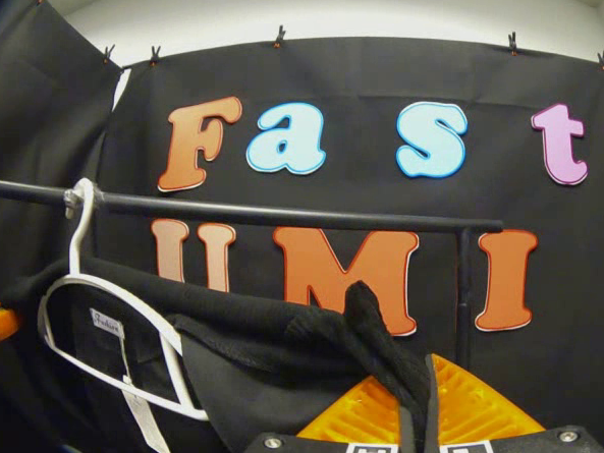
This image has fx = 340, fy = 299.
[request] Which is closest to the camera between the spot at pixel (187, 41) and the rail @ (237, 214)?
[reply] the rail @ (237, 214)
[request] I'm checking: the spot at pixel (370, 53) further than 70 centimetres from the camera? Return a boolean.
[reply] true
